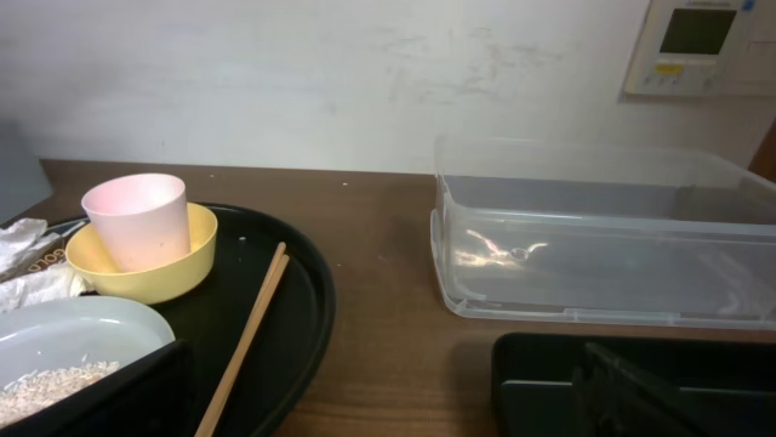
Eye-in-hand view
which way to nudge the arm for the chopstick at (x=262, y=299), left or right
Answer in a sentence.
Relative to my fingers, the chopstick at (x=262, y=299) is on my left.
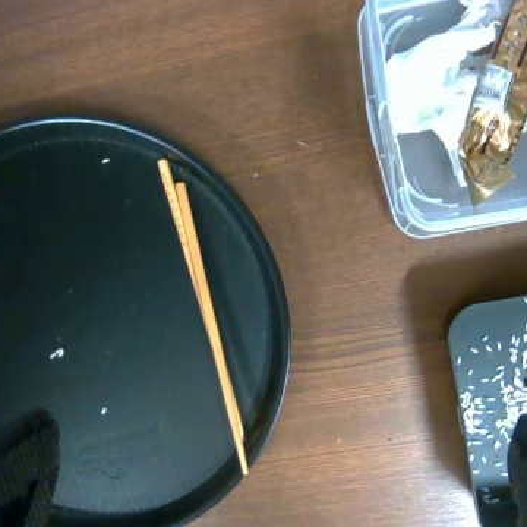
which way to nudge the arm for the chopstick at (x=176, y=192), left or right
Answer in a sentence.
Relative to my fingers, the chopstick at (x=176, y=192) is on my left.
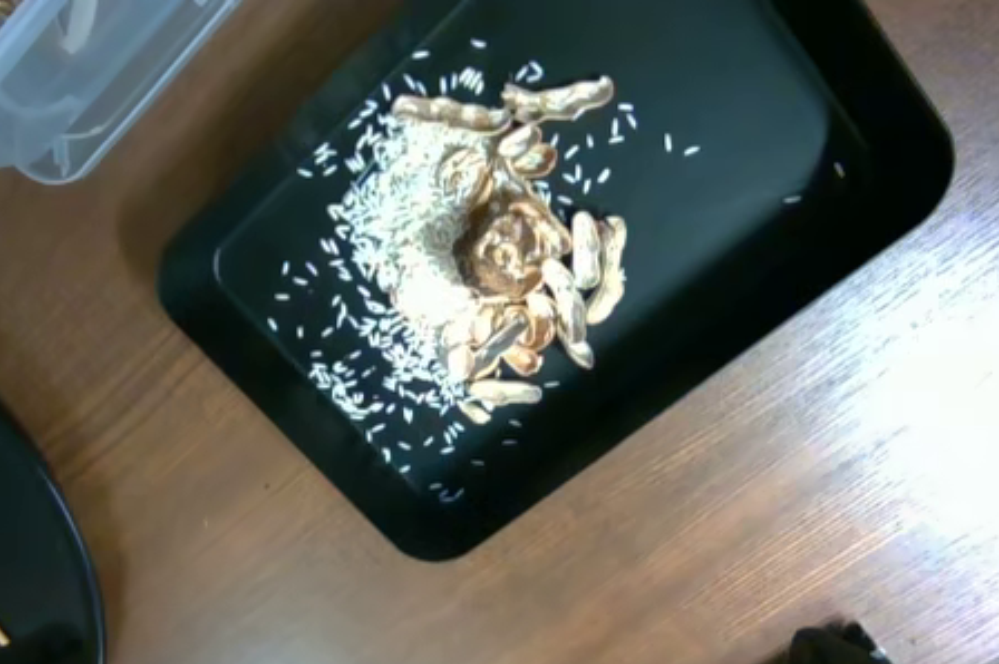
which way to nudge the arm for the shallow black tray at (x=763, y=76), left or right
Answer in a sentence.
Relative to my fingers, the shallow black tray at (x=763, y=76) is on my right.
